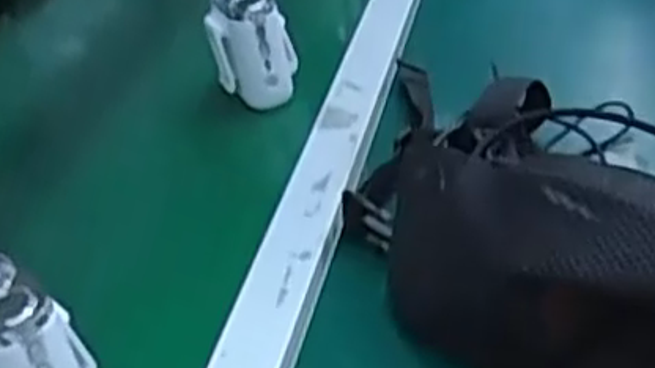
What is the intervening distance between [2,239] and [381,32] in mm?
515

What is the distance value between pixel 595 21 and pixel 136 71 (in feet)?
2.014

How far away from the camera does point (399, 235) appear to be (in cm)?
54.5

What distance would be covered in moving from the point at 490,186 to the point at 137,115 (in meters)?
0.805

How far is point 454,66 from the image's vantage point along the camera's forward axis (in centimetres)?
142.9

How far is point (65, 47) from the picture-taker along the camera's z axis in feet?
3.723

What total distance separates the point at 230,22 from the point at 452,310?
0.315 metres

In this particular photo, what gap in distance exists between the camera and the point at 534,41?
139.3 cm

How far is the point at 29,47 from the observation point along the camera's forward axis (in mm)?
1075

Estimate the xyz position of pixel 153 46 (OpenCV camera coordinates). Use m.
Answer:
(-0.209, -0.169, 1.264)

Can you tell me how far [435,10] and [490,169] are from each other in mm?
859

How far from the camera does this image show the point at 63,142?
1.170m

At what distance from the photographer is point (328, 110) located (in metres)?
0.765

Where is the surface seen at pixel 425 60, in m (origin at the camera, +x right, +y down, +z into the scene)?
(0.140, -0.176, 1.427)

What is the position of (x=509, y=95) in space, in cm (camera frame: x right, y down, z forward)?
(11.7, -5.7, 63.8)

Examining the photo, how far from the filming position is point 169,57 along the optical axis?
4.233 feet

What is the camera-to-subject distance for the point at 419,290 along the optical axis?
53.5cm
